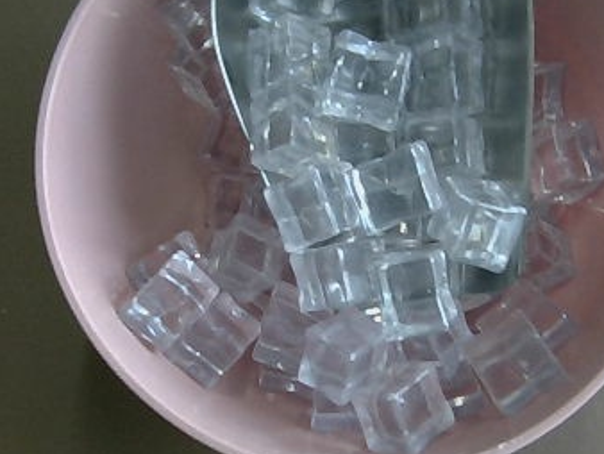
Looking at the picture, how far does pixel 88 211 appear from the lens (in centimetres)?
27.1

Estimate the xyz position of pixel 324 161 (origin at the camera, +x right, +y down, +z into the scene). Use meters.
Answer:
(0.007, -0.021, 0.271)

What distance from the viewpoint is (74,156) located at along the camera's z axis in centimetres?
26.6

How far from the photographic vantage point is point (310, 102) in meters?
0.275

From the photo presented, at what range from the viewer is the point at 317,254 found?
0.267 metres

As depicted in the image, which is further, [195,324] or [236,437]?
[195,324]

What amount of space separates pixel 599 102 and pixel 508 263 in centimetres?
7.7

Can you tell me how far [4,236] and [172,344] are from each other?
4.78 inches

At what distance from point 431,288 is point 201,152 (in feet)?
0.404

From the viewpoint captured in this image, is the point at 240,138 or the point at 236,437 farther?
the point at 240,138

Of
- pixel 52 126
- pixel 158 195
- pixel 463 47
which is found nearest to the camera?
pixel 52 126

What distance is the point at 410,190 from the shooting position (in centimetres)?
26.1

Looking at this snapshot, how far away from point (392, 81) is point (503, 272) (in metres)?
0.072

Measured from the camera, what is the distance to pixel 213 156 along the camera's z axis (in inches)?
13.31

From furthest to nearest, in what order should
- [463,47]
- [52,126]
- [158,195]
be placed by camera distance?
1. [158,195]
2. [463,47]
3. [52,126]

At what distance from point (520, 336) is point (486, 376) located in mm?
17

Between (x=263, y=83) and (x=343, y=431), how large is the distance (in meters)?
0.118

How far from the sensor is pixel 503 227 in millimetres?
261

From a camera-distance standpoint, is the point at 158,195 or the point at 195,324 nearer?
the point at 195,324

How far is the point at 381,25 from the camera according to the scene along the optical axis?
283 millimetres

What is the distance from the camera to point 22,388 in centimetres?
34.3

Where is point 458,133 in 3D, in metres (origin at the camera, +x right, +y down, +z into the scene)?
(0.051, -0.031, 0.274)

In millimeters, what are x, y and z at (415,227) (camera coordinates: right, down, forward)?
(36, 0, 262)
